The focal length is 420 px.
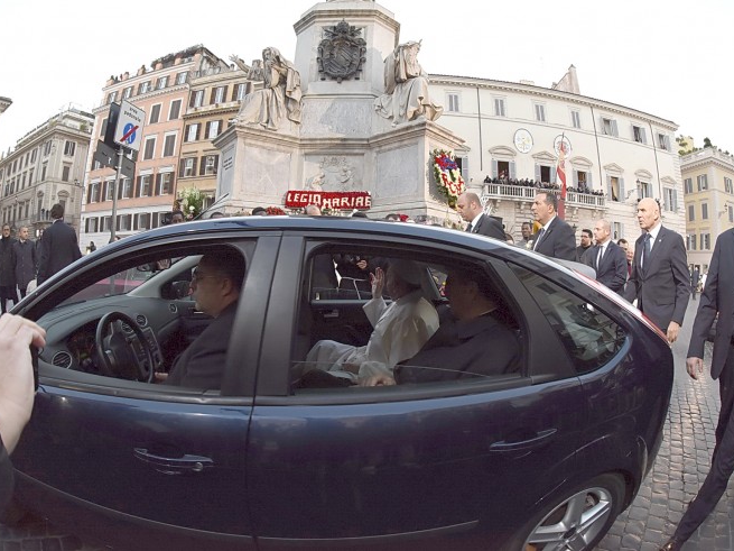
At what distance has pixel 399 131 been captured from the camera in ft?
33.2

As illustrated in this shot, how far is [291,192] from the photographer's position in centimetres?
1010

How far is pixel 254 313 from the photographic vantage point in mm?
1478

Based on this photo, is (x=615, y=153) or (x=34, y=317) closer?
(x=34, y=317)

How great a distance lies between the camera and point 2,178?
7581cm

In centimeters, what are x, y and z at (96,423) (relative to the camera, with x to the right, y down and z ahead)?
(-95, 52, 150)

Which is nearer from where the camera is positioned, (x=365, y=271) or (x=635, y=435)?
(x=635, y=435)

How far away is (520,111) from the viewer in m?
39.8

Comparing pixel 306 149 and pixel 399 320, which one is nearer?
pixel 399 320

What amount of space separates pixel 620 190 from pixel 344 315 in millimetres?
45834

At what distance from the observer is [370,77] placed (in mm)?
11327

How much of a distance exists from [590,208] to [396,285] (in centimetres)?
4038

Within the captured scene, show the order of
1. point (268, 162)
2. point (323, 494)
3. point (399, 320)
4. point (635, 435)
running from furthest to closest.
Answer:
point (268, 162) → point (399, 320) → point (635, 435) → point (323, 494)

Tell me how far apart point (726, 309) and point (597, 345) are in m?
1.56

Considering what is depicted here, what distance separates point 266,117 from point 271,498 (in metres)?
10.8

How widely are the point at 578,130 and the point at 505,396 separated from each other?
153 feet

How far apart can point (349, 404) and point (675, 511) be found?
2447mm

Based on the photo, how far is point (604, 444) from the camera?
61.8 inches

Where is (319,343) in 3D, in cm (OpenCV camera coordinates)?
(-28, 41, 254)

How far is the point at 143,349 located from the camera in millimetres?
2333

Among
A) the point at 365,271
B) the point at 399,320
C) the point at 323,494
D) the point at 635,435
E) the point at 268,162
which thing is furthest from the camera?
the point at 268,162

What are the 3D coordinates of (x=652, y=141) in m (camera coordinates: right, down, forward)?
(30.02, -14.01, 43.62)

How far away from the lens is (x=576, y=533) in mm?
1706
